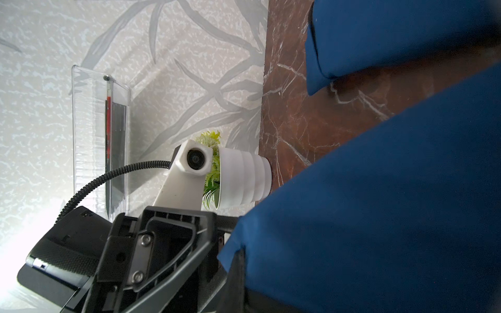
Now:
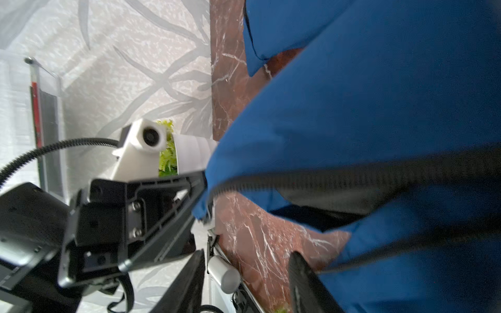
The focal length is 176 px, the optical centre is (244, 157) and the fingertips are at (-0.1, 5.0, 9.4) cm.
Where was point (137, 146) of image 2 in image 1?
[182, 169]
